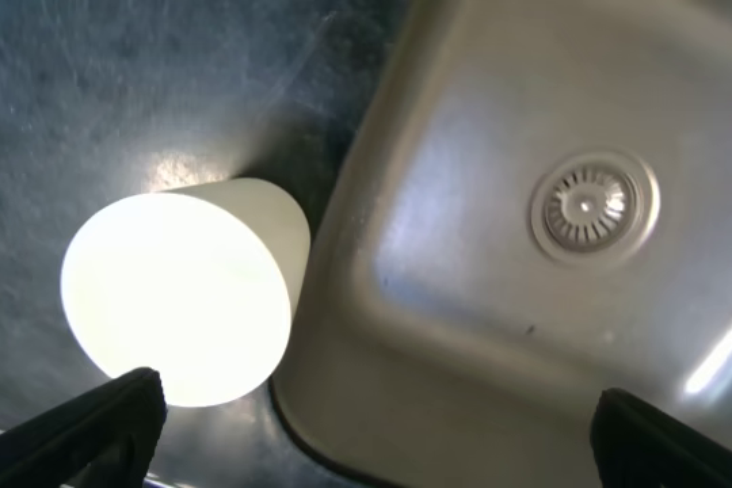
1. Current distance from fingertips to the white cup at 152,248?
about 3 in
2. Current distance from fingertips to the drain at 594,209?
about 7 in
